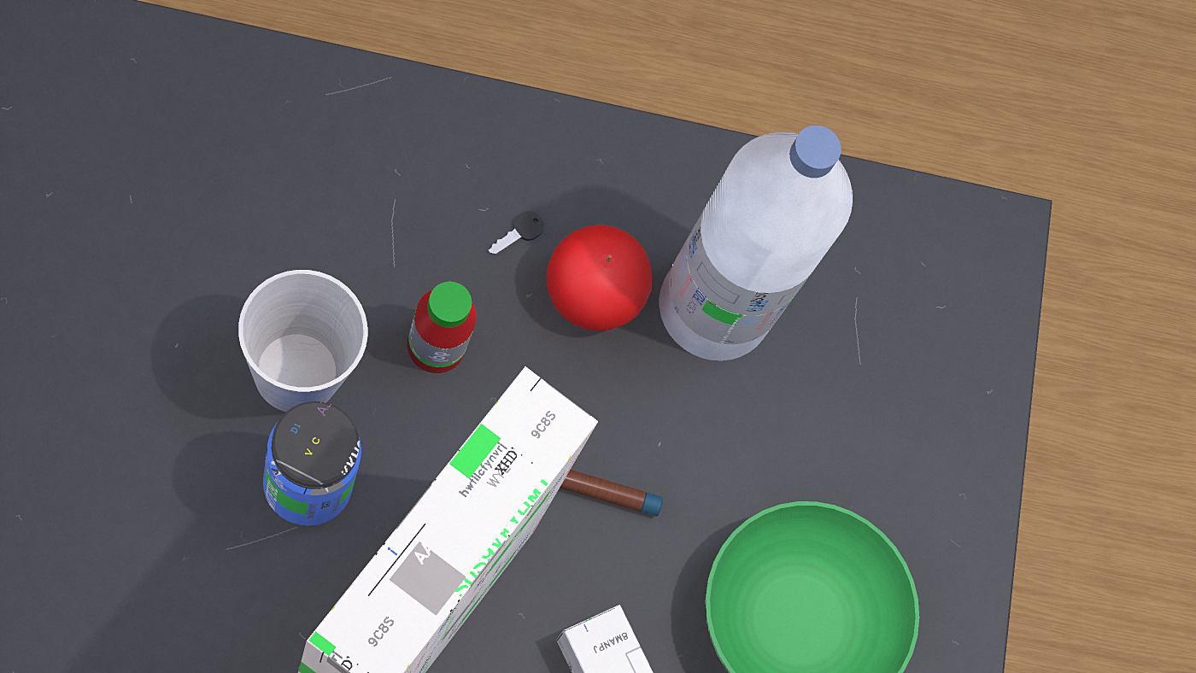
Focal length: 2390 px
distance camera the jar at 311,463
A. 74 centimeters
B. 161 centimeters
B
Along the viewing direction, how far away is the surface at 445,347?
A. 171 centimeters
B. 255 centimeters
C. 114 centimeters
D. 382 centimeters
A
What's the camera depth reading for the bottle at 756,242?
A. 159 centimeters
B. 20 centimeters
C. 40 centimeters
D. 80 centimeters
A
Is the surface at 839,634 more than 84 centimeters from where the picture was taken?
A. Yes
B. No
A
Work out how far the cup at 301,336 is from the camera's viewpoint.
A. 642 centimeters
B. 175 centimeters
C. 335 centimeters
D. 92 centimeters
B
Please verify whether the lens is less than 300 centimeters from the surface at 302,289.
A. Yes
B. No
A
how far the cup at 301,336 from the jar at 311,463
A. 51 centimeters
B. 17 centimeters
C. 29 centimeters
B
Estimate the distance between the camera and the surface at 304,627.
A. 92 centimeters
B. 169 centimeters
C. 310 centimeters
D. 50 centimeters
B
